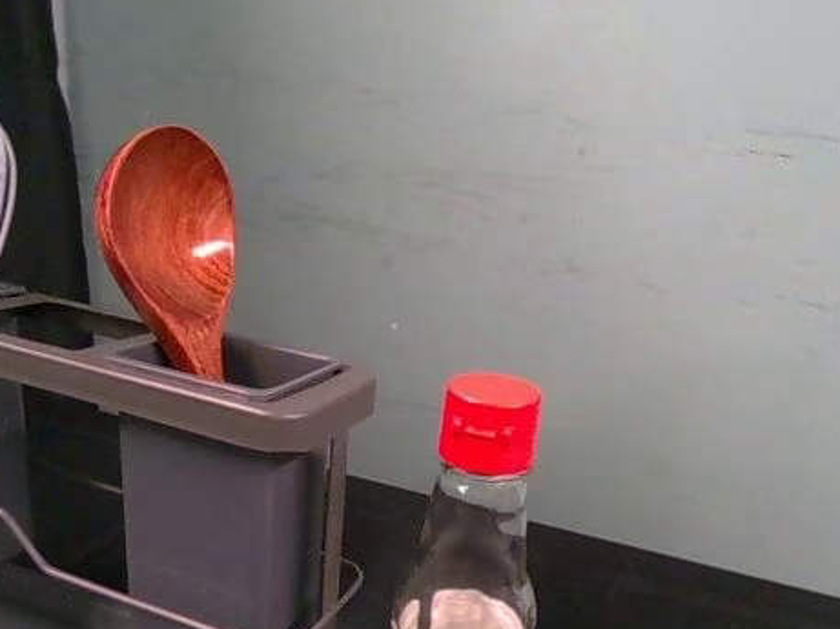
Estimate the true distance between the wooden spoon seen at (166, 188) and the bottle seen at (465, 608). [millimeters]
175 mm
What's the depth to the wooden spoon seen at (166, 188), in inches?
9.8 in
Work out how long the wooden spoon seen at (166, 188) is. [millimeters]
74 mm
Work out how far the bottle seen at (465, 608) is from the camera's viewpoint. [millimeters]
221 mm
